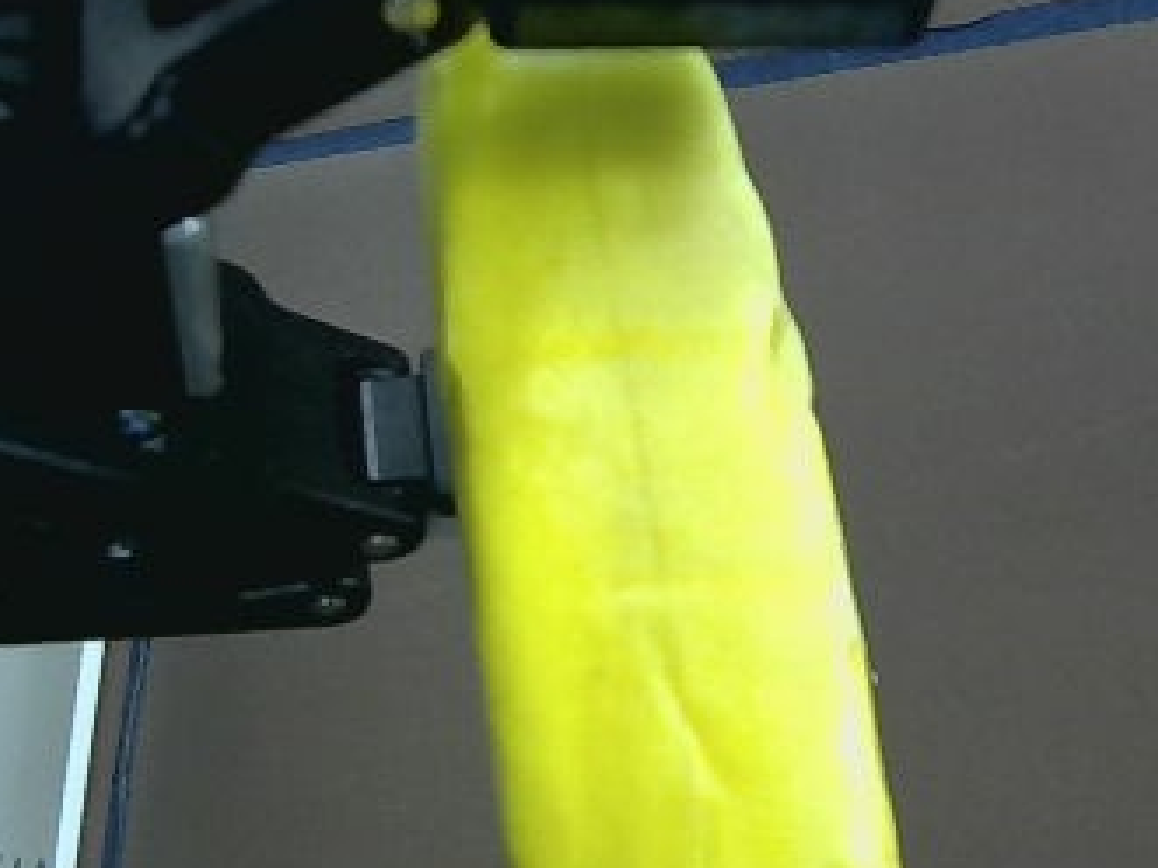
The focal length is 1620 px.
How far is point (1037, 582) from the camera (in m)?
0.413
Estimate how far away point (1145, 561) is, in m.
0.400
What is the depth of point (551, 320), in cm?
13.6
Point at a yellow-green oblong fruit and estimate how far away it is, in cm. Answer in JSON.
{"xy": [666, 617], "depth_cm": 12.7}
